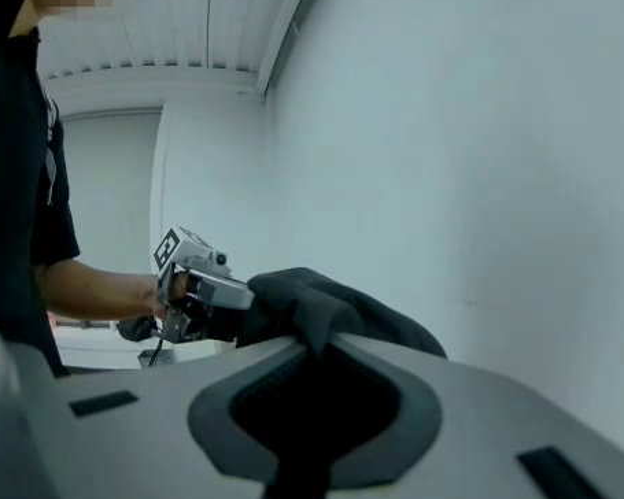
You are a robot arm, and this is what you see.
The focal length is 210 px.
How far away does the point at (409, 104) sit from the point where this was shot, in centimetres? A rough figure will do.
It's 41 cm away.

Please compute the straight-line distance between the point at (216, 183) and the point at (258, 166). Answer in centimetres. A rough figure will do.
It comes to 41 cm.

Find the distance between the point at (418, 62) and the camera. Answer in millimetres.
The point at (418, 62) sits about 354 mm away.

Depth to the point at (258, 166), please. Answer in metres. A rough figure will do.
Its depth is about 1.79 m.

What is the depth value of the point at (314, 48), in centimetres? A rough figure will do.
Close to 88 cm.

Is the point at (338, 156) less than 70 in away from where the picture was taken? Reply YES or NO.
YES

